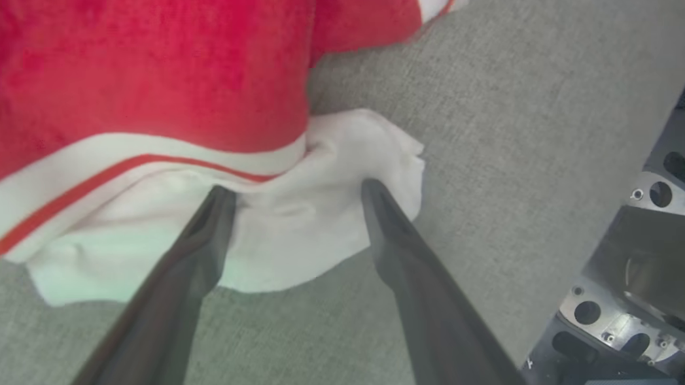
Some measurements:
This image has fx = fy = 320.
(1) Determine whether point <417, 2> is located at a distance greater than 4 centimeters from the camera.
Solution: yes
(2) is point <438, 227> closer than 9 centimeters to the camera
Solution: no
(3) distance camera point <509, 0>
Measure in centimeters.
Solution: About 10.5 centimeters.
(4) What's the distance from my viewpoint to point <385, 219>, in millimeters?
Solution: It's 90 millimeters away.
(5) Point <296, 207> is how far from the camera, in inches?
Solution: Roughly 4.0 inches from the viewpoint.
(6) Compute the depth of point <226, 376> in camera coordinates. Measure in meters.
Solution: It's roughly 0.111 meters from the lens.
